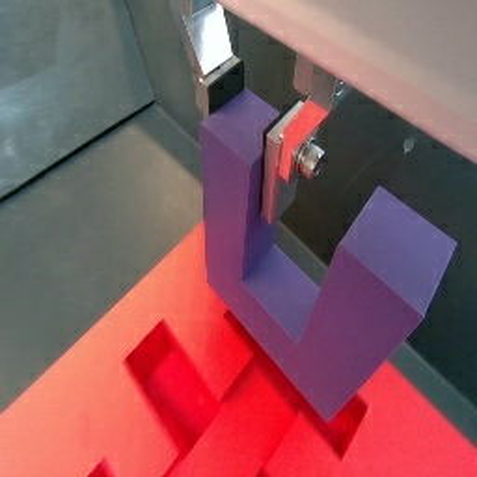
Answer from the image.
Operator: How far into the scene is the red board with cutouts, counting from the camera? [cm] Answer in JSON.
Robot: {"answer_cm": 24.0}
